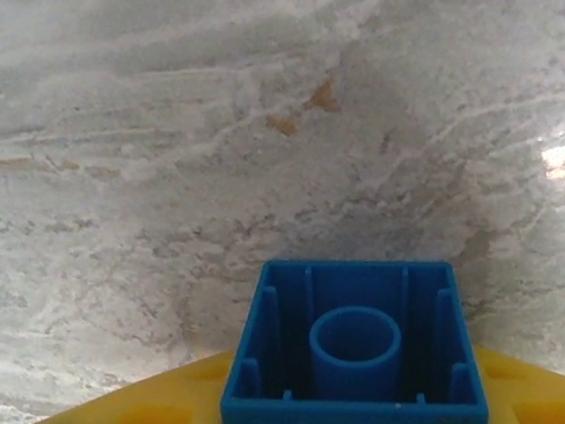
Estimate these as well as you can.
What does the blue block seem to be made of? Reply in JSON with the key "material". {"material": "plastic"}
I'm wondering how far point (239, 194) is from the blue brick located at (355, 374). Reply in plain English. It's about 0.034m.
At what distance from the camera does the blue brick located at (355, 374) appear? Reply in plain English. Somewhere near 0.074m.
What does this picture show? A blue toy brick with its hollow side facing the camera sits between yellow gripper fingers, in front of a grey, marble-patterned surface.
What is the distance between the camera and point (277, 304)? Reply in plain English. Point (277, 304) sits about 0.084m away.
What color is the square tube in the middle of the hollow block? The tube is round, and it's blue.
